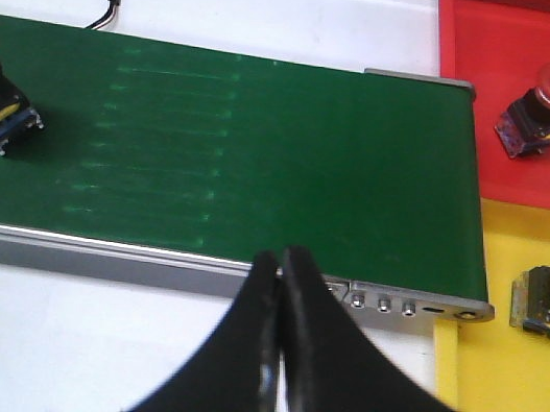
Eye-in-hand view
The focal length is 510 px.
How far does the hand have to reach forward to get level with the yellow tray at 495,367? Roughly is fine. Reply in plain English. Depth-wise, along the approach, the yellow tray at 495,367 lies in front of the fingers by 16 centimeters.
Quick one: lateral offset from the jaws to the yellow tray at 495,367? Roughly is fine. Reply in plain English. Compared with the fingertips, the yellow tray at 495,367 sits off to the side by 13 centimeters to the right.
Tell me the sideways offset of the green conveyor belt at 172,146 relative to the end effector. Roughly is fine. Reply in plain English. The lateral move that lines the hand up with the green conveyor belt at 172,146 is 7 centimeters to the left.
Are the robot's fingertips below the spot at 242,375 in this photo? No.
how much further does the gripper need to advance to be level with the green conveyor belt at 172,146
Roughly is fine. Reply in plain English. The fingertips would draw level with the green conveyor belt at 172,146 after a forward move of 20 centimeters.
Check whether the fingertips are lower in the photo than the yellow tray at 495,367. No.
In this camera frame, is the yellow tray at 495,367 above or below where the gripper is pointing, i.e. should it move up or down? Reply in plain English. In the wrist camera image, pointing straight at the yellow tray at 495,367 requires the gripper to move down.
